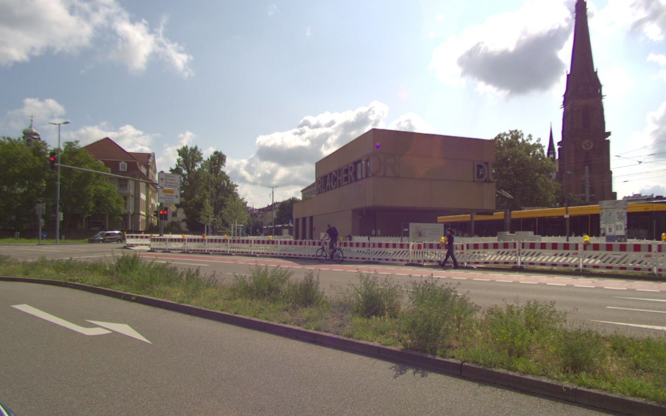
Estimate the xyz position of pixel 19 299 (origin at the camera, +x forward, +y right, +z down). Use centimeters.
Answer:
(914, -702, 199)

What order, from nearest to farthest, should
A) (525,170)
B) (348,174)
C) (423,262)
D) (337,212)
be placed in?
1. (423,262)
2. (348,174)
3. (337,212)
4. (525,170)

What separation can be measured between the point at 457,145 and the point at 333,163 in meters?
9.73

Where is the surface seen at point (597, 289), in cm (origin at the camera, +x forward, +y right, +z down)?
(1027, 673, 201)

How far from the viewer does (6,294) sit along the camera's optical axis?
383 inches

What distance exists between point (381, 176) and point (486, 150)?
8074mm

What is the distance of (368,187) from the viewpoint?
25295mm

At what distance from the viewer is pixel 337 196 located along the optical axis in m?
30.9

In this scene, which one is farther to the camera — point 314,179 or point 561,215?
point 314,179

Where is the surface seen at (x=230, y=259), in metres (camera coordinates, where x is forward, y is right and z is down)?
(22.17, -5.54, 2.75)

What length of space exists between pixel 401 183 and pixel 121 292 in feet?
61.7

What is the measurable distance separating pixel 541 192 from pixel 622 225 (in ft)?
197

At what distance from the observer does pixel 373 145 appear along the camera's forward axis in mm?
25004

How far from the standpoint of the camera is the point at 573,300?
9000 mm

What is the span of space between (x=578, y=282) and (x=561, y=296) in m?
2.97

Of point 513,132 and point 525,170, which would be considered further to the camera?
point 513,132

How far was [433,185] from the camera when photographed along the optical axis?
26.1 m

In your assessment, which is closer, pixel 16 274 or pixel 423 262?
pixel 16 274

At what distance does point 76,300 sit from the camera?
28.8 feet

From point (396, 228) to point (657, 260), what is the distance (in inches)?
581

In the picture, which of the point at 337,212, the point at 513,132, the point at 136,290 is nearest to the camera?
the point at 136,290

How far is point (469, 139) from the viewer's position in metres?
27.2

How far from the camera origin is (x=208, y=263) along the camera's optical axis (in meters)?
20.0
